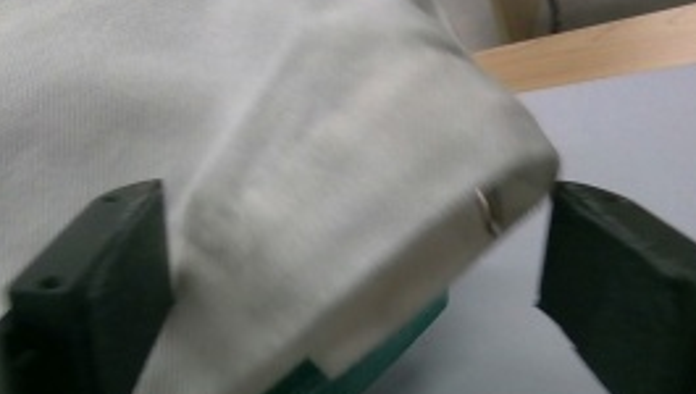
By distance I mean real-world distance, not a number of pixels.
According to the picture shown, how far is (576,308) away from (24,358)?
0.271 ft

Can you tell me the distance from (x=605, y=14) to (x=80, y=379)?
1947 millimetres

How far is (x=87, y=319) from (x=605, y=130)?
26.8 cm

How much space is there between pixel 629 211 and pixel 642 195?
0.553ft

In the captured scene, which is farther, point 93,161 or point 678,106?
point 678,106

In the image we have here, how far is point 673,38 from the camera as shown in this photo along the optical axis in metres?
0.345

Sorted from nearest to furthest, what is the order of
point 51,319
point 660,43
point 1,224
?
point 51,319 < point 1,224 < point 660,43

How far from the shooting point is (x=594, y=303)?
0.301ft

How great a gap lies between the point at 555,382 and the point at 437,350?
0.153 feet

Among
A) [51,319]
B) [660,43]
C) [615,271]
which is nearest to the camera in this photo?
[51,319]

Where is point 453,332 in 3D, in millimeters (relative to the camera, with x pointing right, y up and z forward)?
(42, -54, 231)

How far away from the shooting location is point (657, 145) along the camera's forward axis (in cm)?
26.0

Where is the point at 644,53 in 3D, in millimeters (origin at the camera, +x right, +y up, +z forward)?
(175, 85, 345)

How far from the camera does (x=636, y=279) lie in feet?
0.263

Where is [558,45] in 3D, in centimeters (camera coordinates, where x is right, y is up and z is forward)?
(14.2, 10.2, 39.2)

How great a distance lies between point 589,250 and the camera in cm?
9.2

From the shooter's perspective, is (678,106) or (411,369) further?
(678,106)

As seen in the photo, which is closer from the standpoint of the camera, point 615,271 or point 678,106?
point 615,271

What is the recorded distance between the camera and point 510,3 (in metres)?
1.530

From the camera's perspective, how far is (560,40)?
1.297 ft

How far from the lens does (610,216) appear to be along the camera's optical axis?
0.090 m

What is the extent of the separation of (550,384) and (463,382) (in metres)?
0.031

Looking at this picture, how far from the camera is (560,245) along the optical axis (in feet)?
0.328
